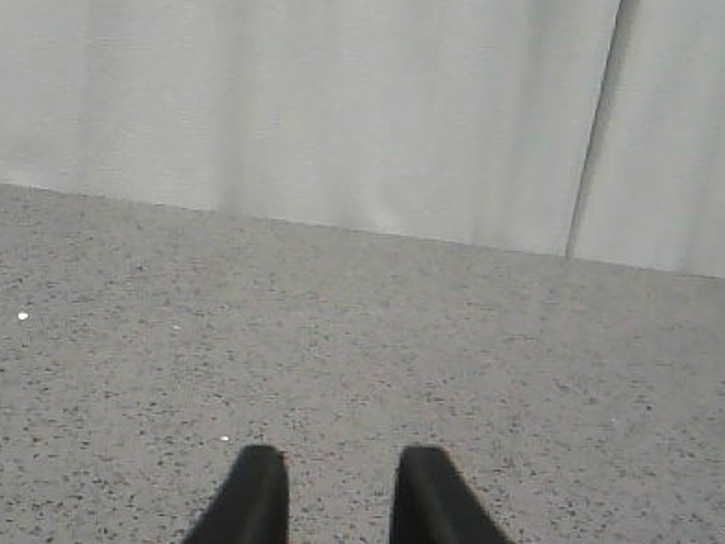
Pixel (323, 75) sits 61 cm from the camera.
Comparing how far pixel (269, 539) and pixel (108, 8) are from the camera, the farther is pixel (108, 8).
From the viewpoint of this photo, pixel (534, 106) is 64 cm away.
